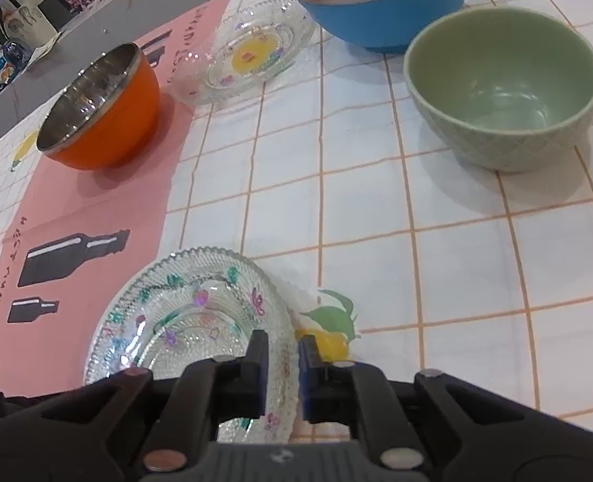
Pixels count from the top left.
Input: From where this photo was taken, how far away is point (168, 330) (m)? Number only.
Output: 0.198
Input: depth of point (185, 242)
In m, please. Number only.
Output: 0.256
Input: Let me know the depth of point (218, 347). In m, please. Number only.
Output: 0.183
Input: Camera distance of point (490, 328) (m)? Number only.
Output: 0.155
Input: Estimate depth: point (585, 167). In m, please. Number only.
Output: 0.166
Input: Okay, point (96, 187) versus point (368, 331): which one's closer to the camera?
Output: point (368, 331)
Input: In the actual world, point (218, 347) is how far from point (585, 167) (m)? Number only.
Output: 0.205
